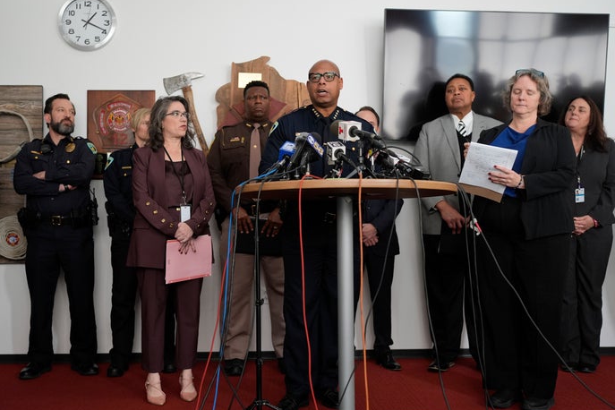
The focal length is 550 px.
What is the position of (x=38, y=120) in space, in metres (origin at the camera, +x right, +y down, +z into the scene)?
(-1.90, -0.60, 3.87)

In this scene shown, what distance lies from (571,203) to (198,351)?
2.62 meters

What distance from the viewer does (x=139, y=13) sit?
390 cm

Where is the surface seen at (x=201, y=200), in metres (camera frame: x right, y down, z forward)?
(-0.59, -0.03, 3.04)

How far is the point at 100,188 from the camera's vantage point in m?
3.88

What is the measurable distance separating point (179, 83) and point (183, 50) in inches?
9.6

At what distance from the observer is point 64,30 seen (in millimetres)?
3862

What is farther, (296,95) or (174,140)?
(296,95)

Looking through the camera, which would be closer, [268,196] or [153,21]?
[268,196]

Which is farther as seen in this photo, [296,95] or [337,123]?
[296,95]

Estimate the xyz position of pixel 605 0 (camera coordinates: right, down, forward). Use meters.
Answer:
(2.23, -1.53, 4.09)

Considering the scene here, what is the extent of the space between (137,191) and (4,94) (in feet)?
5.76

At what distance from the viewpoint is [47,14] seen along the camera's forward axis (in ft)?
12.7

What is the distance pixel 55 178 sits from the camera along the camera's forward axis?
3403mm

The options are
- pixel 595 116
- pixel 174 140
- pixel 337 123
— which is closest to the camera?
pixel 337 123

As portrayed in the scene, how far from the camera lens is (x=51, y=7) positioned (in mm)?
3881

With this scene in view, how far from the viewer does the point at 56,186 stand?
11.3 feet

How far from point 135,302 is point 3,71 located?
1.89 metres

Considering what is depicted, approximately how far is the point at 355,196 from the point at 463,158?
1.83 metres

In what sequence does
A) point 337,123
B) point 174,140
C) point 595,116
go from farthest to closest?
point 595,116 > point 174,140 > point 337,123

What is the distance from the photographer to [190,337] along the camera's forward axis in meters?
2.94

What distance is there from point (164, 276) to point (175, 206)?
0.38 metres

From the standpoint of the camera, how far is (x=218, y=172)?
11.9ft
